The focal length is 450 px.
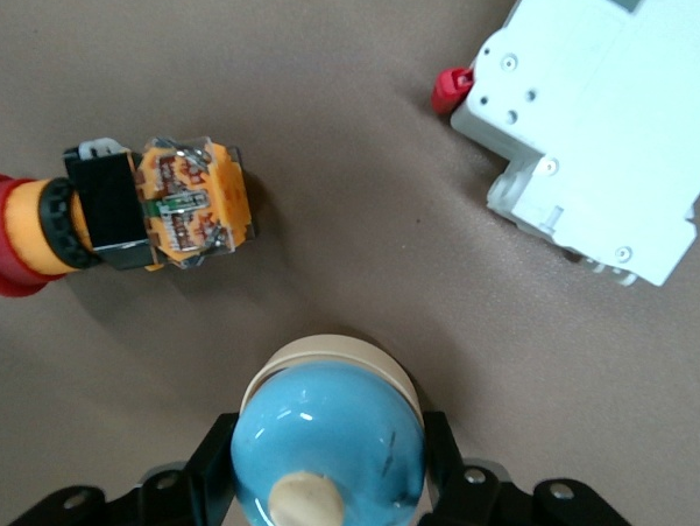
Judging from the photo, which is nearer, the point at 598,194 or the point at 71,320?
the point at 598,194

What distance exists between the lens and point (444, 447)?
0.420 ft

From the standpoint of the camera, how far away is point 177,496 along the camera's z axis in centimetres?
10.6

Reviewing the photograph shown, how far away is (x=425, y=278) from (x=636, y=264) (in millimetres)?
62

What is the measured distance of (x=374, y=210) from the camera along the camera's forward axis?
148 millimetres

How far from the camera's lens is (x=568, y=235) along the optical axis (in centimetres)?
11.0

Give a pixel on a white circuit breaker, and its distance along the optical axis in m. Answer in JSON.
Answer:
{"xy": [592, 125], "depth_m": 0.105}

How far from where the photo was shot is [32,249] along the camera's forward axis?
5.12 inches

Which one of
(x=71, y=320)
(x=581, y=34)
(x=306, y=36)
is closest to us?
(x=581, y=34)

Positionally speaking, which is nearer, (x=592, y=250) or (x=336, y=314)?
(x=592, y=250)

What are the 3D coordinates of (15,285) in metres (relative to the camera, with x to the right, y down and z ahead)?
(-0.100, 0.007, 0.136)

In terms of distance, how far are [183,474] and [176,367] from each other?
0.056 m

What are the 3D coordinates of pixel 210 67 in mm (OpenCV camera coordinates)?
(-45, -63, 146)

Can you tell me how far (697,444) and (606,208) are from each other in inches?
4.11

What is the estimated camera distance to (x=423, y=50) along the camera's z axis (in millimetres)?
138

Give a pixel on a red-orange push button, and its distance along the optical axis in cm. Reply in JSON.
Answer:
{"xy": [125, 212], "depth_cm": 12.7}

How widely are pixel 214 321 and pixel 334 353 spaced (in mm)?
49

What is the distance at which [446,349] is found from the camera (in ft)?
0.505

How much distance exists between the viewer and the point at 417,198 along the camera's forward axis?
146 mm

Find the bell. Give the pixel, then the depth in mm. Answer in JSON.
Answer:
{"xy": [337, 434], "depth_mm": 118}
